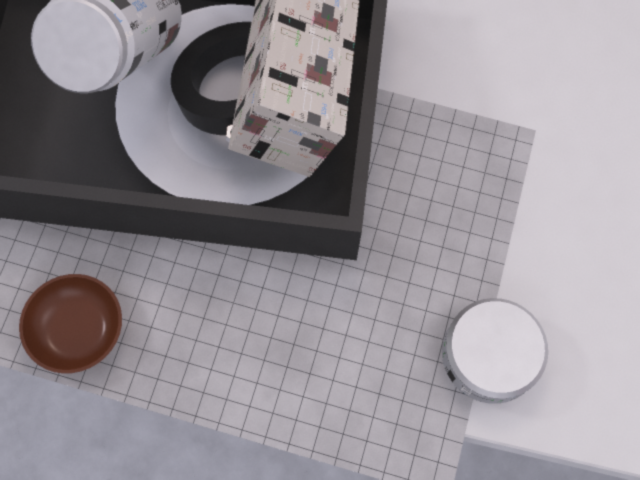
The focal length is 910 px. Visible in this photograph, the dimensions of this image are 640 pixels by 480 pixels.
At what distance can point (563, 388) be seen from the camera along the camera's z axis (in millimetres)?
775

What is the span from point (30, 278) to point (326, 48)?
32.8 cm

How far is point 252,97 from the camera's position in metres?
0.704

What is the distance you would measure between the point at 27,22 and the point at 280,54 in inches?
12.34

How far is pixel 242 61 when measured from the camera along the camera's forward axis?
0.866m

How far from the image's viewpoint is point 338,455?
753mm

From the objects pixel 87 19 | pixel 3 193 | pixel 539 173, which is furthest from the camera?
pixel 539 173

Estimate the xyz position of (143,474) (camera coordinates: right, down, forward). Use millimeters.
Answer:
(-294, 391, 1510)

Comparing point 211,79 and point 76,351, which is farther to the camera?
point 211,79

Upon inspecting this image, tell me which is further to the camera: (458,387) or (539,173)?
(539,173)

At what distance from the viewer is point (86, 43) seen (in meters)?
0.692

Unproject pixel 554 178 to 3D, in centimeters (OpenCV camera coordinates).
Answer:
(21.7, -5.7, 84.0)

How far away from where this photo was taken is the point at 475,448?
1534 mm

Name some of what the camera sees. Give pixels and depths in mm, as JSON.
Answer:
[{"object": "can", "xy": [494, 350], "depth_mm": 749}]

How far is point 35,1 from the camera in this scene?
88.9 cm

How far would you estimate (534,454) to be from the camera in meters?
0.767

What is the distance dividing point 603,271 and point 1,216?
0.541m

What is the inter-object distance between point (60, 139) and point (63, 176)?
0.124ft
